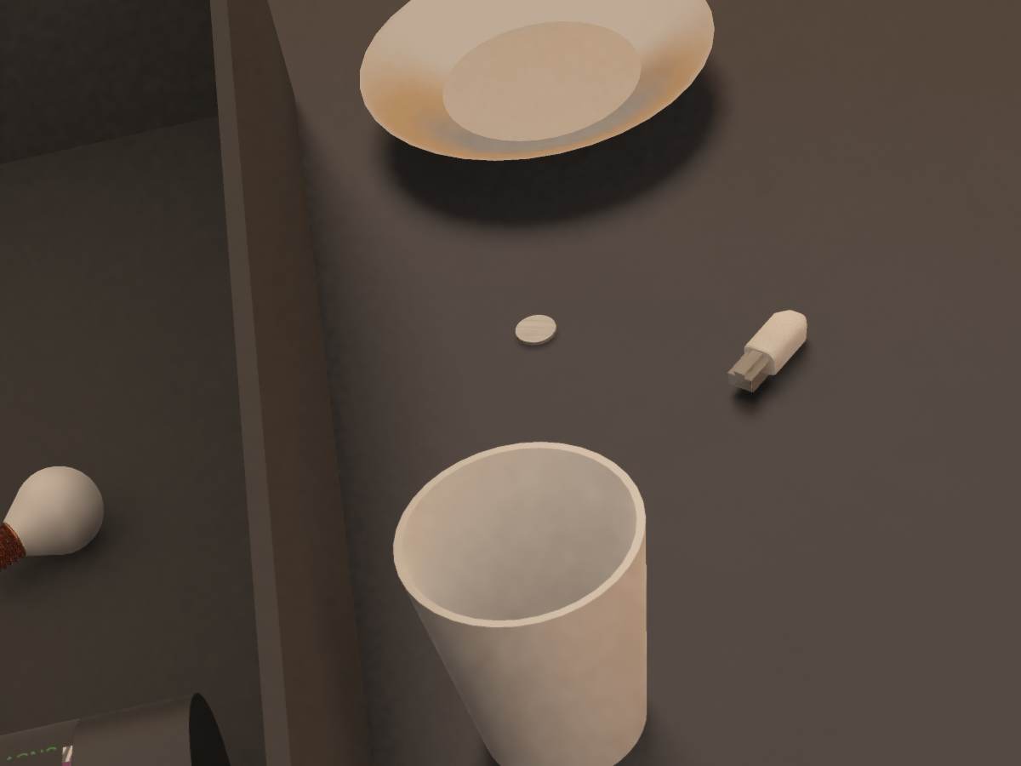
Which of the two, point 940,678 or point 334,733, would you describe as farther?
point 940,678

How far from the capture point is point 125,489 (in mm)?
1051

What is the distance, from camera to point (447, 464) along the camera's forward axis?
103.3 cm

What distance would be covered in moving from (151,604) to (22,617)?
0.178 ft

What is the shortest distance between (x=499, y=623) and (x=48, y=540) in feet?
0.85

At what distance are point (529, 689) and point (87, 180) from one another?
47.7 cm

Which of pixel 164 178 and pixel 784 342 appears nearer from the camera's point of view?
pixel 784 342

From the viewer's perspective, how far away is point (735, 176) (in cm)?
114.2

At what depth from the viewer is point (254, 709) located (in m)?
0.95

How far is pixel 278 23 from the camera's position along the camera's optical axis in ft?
4.28

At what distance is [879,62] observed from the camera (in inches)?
46.76

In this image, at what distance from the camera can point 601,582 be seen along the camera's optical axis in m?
0.91

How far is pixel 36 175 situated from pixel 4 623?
1.009 ft

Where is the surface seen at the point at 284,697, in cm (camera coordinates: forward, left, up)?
(72.1, 6.6, -9.1)

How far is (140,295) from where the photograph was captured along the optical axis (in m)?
1.15

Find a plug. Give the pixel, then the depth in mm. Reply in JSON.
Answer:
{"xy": [769, 350], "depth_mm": 1030}

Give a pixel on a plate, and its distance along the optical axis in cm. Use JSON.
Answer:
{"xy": [530, 71], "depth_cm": 122.6}

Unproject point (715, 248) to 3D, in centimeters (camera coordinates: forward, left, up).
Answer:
(110.6, -9.2, 6.0)

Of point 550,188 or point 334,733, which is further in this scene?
point 550,188
